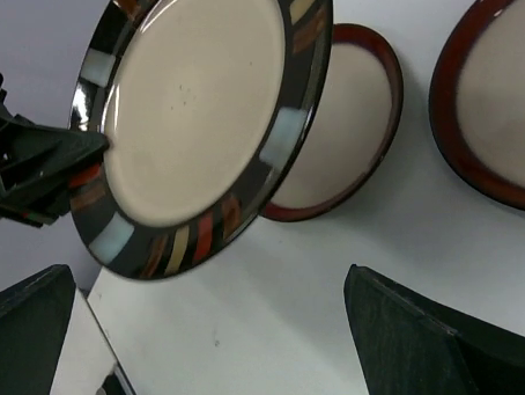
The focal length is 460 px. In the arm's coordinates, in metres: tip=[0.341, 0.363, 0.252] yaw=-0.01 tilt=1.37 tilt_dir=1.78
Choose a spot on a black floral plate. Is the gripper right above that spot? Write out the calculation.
Black floral plate: at (139, 248)
Going straight down, the gripper lands at: (480, 345)
Gap right in the picture ≈ -0.099 m
Gap up in the picture ≈ 0.044 m
Picture right, in the arm's axes = (cos(yaw), sin(yaw)) = (cos(-0.01), sin(-0.01)) = (1.000, -0.010)
Picture up, in the arm's axes = (-sin(yaw), cos(yaw)) = (0.010, 1.000)
Move = gap right · picture right + gap up · picture up = -0.099 · (1.000, -0.010) + 0.044 · (0.010, 1.000) = (-0.099, 0.045) m
Goal = tip + move = (0.341, 0.363) + (-0.099, 0.045) = (0.242, 0.408) m
Length of the move = √((-0.099)² + 0.045²) = 0.109 m
Lined up (within 0.02 m)? 0.109 ≥ 0.02, so no
